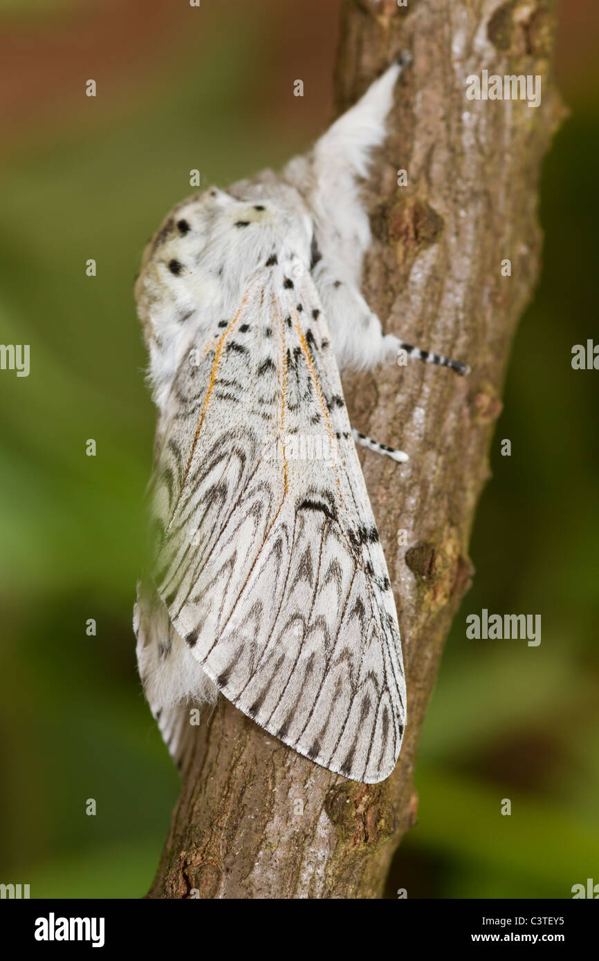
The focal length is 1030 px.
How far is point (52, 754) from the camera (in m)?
0.086
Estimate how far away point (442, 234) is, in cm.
7.2
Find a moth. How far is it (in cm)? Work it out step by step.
Position in the image: (250, 478)
Edge pixels: (268, 172), (279, 737)
Span in pixels = sqrt((279 - 268)^2 + (737 - 172)^2) = 565 px
Real span ≈ 3.6 cm
Depth = focal length * real span / span in pixels = 1030 * 3.6 / 565 = 6.6 cm
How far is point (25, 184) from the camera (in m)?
0.094
